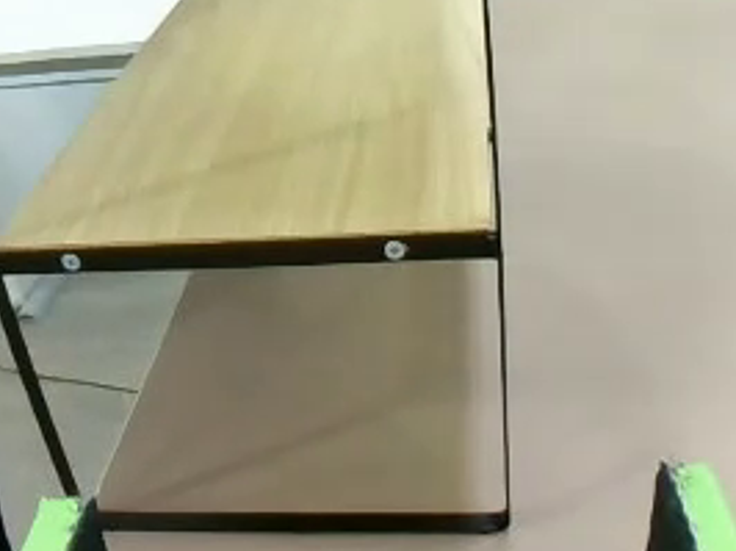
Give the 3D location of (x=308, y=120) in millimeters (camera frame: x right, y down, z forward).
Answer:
(-27, -70, 451)

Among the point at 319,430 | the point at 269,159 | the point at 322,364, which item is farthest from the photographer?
the point at 322,364

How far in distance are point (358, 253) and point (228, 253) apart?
49 millimetres

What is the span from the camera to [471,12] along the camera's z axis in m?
0.553

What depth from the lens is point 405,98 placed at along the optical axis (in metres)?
0.460

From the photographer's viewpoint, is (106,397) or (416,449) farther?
(106,397)

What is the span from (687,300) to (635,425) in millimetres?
114

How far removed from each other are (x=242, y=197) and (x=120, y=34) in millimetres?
773

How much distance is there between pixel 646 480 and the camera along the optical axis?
0.463 meters

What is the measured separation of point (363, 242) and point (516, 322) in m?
0.234

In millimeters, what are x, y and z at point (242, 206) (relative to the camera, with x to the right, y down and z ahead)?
(-49, -27, 390)

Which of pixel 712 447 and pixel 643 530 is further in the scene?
pixel 712 447

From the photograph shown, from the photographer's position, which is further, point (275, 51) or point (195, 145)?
point (275, 51)

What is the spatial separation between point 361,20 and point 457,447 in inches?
9.62

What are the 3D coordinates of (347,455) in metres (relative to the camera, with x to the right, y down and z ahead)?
(-0.010, 0.091, 0.499)

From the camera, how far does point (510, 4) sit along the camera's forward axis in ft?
3.375

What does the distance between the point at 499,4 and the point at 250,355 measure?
0.603 metres

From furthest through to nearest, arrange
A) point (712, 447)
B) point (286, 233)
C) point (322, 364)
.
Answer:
point (322, 364)
point (712, 447)
point (286, 233)

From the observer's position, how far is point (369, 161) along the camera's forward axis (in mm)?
409

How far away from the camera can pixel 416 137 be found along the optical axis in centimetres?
42.5

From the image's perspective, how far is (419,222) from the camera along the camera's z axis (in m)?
0.366

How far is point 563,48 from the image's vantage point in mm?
920

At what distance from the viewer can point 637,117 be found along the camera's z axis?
78.2 centimetres
